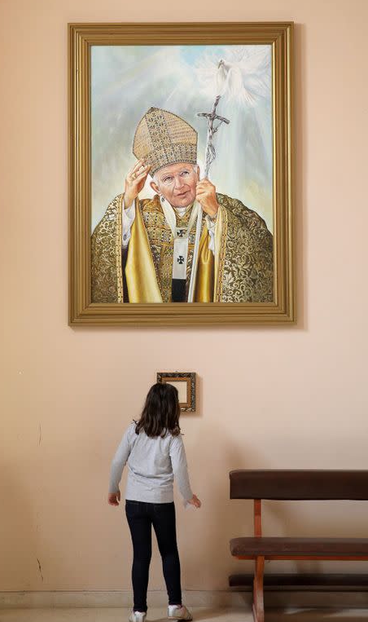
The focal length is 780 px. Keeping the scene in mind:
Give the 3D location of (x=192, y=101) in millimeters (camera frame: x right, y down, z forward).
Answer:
(62, -1517, 5636)

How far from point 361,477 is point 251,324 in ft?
4.26

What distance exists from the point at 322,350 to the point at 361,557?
57.4 inches

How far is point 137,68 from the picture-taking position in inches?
222

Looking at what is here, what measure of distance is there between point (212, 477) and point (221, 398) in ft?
1.87

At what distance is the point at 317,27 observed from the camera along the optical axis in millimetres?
5631

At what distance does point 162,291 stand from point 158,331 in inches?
11.4

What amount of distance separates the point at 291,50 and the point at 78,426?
311cm

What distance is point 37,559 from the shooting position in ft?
18.2

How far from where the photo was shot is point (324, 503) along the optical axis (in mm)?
5561

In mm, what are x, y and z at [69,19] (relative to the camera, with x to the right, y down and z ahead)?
(-831, -2117, 5651)

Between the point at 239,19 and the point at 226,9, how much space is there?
118 millimetres

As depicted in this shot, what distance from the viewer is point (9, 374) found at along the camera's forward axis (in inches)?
221

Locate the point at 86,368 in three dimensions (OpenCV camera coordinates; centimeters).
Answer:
(-70, 42, 559)

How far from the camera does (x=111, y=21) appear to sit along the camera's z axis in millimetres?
5659

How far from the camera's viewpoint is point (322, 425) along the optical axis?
5549 mm

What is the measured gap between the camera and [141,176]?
5659 mm

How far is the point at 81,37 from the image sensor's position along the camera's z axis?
5611mm
